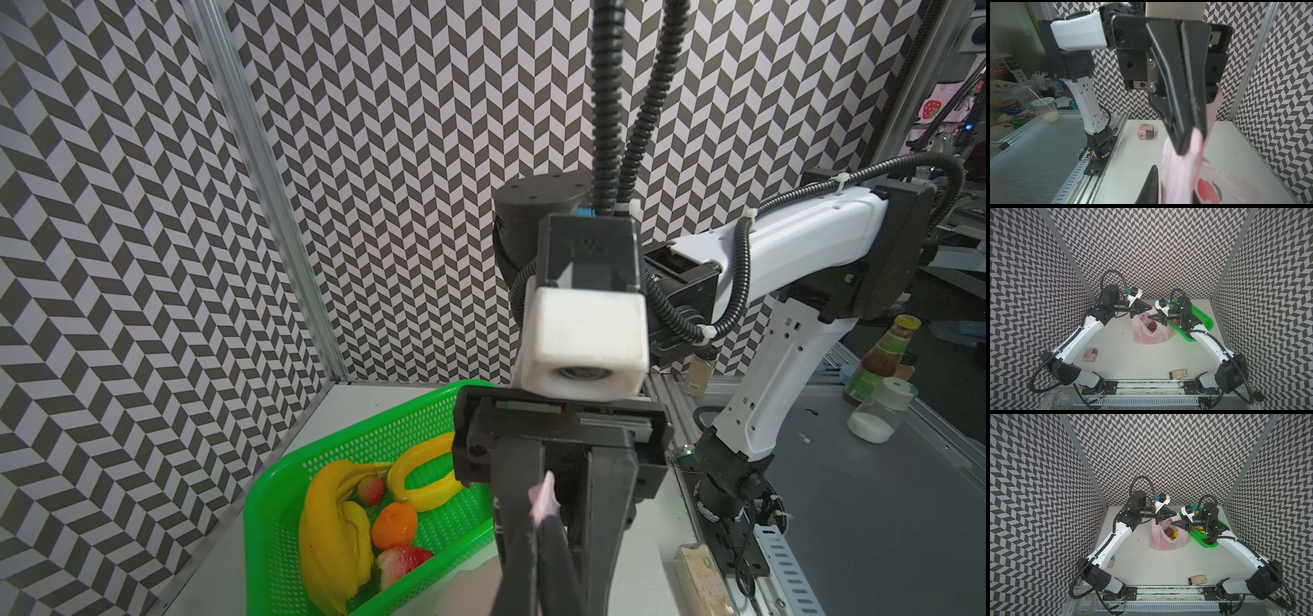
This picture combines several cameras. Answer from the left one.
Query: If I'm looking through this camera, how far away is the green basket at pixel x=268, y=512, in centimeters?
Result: Approximately 44.5 cm
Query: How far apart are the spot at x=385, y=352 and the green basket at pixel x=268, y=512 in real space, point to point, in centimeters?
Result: Approximately 39.4 cm
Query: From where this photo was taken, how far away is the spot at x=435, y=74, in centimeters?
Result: Approximately 52.0 cm
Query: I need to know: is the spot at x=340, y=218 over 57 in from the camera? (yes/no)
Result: No
